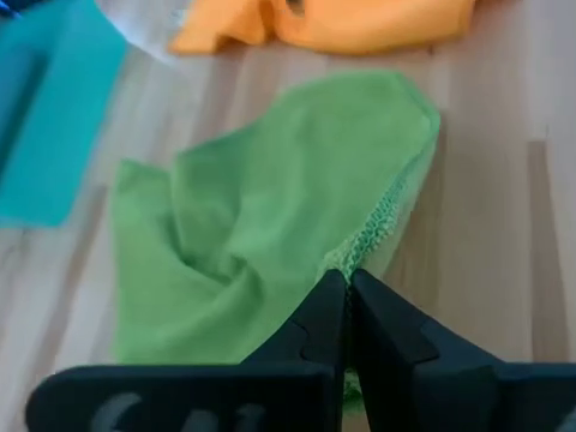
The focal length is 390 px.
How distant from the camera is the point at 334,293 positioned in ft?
0.287

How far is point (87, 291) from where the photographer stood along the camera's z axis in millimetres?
351

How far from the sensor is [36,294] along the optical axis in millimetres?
388

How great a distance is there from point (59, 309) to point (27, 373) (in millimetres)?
61

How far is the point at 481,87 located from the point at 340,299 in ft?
0.681

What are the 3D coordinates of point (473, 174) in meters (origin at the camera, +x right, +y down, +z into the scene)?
(0.106, -0.024, 0.217)

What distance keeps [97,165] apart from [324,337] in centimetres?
41.1

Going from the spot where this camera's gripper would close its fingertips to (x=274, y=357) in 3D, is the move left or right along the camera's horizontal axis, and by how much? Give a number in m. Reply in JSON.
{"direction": "left", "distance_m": 0.018}

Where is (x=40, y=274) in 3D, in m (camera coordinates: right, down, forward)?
(-0.246, 0.058, 0.397)

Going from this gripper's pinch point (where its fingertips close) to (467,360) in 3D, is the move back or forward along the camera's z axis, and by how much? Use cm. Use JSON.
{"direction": "back", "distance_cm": 5.2}

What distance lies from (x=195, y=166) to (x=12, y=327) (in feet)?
0.878

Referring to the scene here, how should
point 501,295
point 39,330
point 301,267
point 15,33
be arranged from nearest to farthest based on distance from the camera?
point 501,295 → point 301,267 → point 39,330 → point 15,33

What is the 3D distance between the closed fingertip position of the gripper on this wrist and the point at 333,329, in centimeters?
4.0

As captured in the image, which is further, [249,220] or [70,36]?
[70,36]

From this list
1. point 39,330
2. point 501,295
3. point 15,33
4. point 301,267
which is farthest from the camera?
point 15,33

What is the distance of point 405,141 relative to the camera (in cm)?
23.0

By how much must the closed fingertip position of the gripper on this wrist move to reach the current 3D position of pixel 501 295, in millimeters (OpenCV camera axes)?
(91, 20, 80)

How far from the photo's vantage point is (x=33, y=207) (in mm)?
377

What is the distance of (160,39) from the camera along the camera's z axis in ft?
1.462

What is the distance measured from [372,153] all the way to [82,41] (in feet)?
1.164

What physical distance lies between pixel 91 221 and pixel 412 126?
312 mm

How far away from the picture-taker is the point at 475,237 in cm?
20.4

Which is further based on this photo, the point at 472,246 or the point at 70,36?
the point at 70,36

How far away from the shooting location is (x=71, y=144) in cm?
41.1

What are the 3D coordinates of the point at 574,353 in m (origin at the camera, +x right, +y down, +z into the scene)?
(0.129, 0.062, 0.166)

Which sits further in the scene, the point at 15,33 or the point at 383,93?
the point at 15,33

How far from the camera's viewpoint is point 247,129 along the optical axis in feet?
0.978
